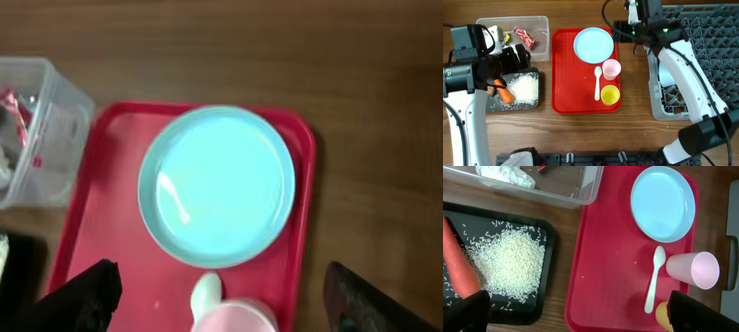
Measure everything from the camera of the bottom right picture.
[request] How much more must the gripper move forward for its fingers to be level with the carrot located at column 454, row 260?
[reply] 17.5 centimeters
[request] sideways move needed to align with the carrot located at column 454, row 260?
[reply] 20.6 centimeters to the left
